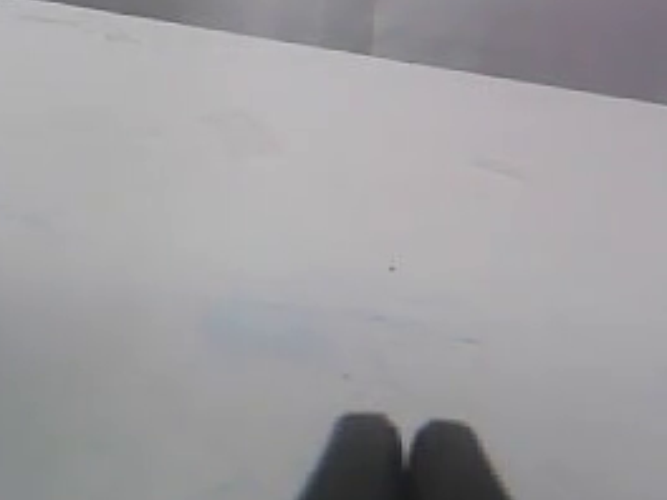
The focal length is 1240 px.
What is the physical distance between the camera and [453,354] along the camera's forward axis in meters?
0.478

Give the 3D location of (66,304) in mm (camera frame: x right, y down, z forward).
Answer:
(-100, 20, 480)

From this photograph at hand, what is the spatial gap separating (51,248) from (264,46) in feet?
0.815

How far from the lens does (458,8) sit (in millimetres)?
794

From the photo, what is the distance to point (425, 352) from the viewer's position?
476 mm

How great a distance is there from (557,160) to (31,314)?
28.6cm

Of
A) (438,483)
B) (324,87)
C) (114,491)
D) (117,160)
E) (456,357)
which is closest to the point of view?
(438,483)

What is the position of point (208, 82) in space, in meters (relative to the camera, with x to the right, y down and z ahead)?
(-0.067, -0.090, 0.669)

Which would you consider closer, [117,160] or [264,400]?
[264,400]

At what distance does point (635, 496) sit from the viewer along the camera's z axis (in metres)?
0.419

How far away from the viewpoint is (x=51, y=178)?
1.837ft

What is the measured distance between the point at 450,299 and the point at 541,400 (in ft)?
0.224

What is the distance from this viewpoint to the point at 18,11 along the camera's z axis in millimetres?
722

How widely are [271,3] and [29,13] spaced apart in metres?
0.163

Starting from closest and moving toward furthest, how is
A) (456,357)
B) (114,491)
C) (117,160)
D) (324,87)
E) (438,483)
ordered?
1. (438,483)
2. (114,491)
3. (456,357)
4. (117,160)
5. (324,87)

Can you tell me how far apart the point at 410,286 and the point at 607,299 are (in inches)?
3.33

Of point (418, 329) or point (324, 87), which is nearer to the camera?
point (418, 329)

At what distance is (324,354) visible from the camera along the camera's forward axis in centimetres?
47.0

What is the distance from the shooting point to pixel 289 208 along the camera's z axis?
56.0 centimetres

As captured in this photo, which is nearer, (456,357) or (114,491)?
(114,491)

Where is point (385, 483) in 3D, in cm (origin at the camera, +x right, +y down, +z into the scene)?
(0.4, 1.9, 10.2)

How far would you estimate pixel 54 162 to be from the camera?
1.882 feet

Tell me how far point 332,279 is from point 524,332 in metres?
0.082
